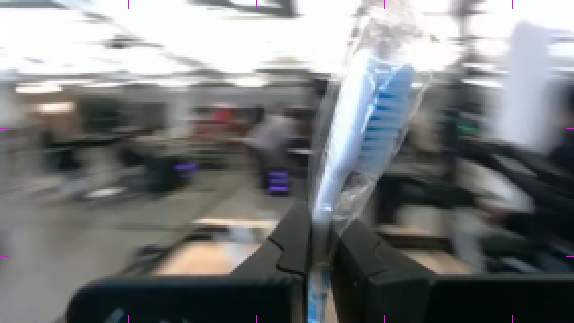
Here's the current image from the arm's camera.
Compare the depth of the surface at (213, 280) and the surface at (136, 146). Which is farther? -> The surface at (136, 146)
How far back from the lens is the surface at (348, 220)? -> About 0.3 feet
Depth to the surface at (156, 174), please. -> About 11.9 feet
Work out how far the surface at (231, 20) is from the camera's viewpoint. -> About 11.1 feet
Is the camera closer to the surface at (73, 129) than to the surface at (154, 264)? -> No
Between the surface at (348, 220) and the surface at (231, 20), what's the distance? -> About 12.4 feet
